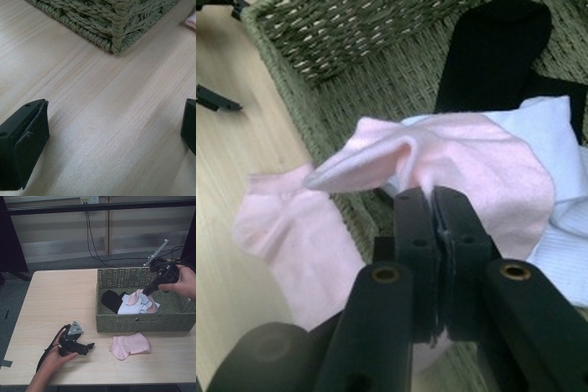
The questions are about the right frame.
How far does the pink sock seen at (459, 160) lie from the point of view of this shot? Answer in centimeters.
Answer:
13.3 cm
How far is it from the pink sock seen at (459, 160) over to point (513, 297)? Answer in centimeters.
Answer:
7.7 cm
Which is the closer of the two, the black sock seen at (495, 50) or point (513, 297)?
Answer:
Point (513, 297)
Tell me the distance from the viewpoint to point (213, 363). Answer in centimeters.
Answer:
30.4 cm
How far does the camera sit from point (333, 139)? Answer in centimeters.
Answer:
31.3 cm
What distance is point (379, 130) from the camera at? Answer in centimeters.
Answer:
15.5 cm
